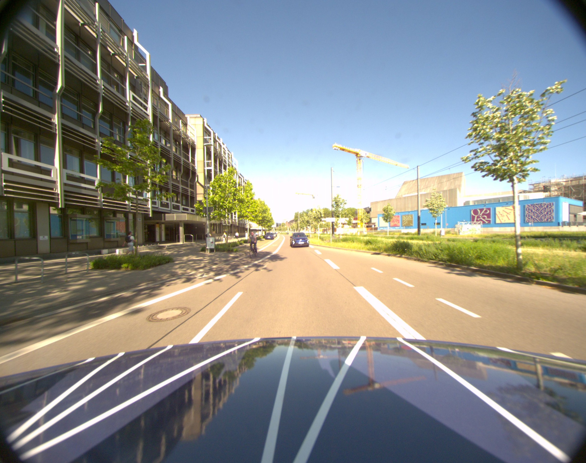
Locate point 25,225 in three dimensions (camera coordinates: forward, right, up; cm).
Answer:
(1157, -1510, 44)

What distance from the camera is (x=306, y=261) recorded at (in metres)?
11.8

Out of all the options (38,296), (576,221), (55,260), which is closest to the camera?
(38,296)

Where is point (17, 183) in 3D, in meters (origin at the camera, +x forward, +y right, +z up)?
(10.27, -13.79, 2.50)

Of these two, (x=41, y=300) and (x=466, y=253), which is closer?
(x=41, y=300)

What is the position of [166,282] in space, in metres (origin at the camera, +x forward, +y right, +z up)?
(7.94, -4.93, -1.87)

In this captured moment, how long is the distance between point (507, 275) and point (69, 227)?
2251 centimetres

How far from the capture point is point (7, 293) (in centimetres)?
623

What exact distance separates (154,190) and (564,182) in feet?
418

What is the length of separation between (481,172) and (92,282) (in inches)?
573

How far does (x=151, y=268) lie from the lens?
402 inches

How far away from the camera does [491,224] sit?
5659 centimetres

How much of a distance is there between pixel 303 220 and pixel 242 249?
36.1m

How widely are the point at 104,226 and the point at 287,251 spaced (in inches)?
571

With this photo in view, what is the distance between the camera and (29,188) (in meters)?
10.9

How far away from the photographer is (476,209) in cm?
5922

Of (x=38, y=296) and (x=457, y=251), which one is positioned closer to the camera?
(x=38, y=296)

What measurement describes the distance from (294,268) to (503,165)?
26.6 ft

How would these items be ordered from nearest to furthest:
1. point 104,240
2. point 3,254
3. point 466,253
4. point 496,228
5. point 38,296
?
point 38,296
point 466,253
point 3,254
point 104,240
point 496,228

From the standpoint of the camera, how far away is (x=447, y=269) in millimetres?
7990

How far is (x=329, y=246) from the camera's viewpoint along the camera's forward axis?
20013mm

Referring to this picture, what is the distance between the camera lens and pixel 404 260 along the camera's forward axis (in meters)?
10.6
